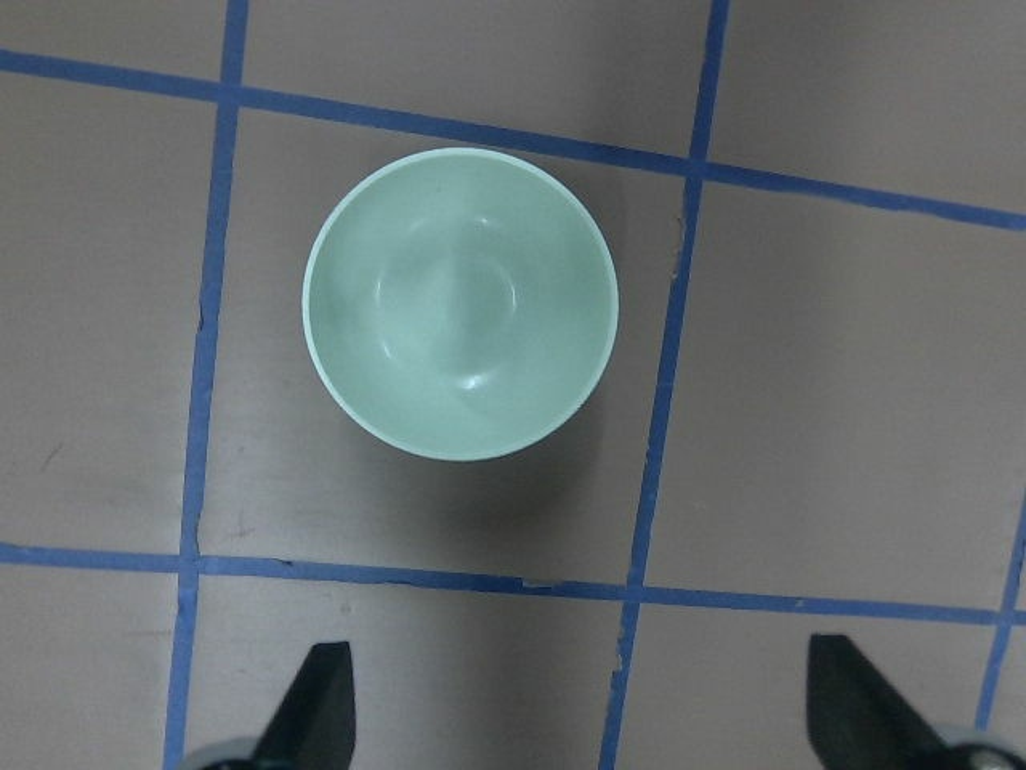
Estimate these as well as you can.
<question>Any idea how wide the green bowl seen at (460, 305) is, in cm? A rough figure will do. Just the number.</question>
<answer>14</answer>
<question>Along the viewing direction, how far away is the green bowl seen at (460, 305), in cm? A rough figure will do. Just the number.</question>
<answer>39</answer>
